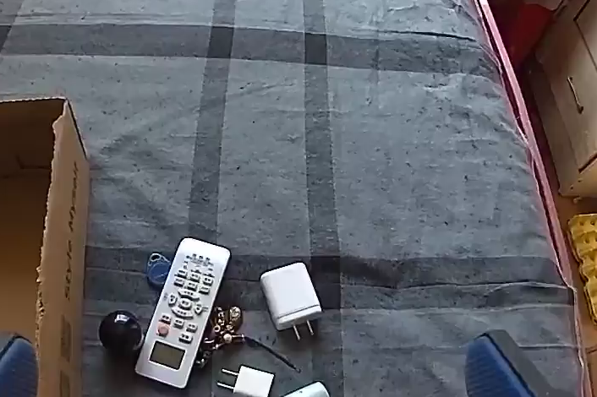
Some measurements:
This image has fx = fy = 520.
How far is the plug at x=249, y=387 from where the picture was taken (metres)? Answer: 0.413m
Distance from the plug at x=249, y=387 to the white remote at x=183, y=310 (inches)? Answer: 3.5in
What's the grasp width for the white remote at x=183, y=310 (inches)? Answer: 1.9in
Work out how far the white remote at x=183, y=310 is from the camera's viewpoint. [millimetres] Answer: 447mm
